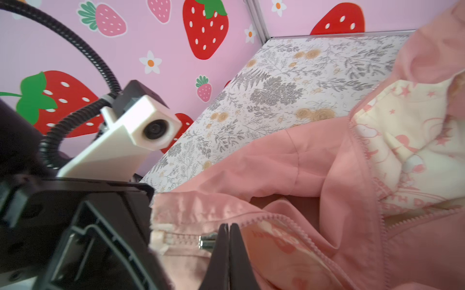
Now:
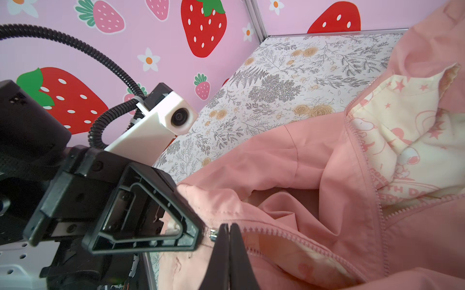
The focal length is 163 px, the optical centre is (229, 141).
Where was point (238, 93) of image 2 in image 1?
[239, 95]
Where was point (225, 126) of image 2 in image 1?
[226, 129]
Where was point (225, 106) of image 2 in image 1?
[226, 109]
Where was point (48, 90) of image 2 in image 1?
[51, 93]
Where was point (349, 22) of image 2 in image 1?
[353, 24]
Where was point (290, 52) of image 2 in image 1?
[293, 54]
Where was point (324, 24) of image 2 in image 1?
[327, 25]
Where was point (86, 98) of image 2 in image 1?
[88, 100]
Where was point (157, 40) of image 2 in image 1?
[158, 43]
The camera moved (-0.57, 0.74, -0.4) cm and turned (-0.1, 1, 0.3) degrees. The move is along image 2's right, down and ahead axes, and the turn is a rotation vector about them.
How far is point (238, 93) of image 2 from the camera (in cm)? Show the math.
In image 1: (239, 95)
Lens distortion: small
Without the rotation = (239, 95) rotated by (0.1, -1, -0.3) degrees = (236, 95)
Parallax in x = 236 - 238 = -2 px, too small to triangulate
Depth by eye ~ 53.2 cm
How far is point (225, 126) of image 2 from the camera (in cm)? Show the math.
In image 1: (226, 129)
Lens distortion: small
Without the rotation = (226, 129) rotated by (0.1, -1, -0.3) degrees = (223, 129)
Parallax in y = 129 - 126 = 3 px, too small to triangulate
Depth by eye ~ 47.7 cm
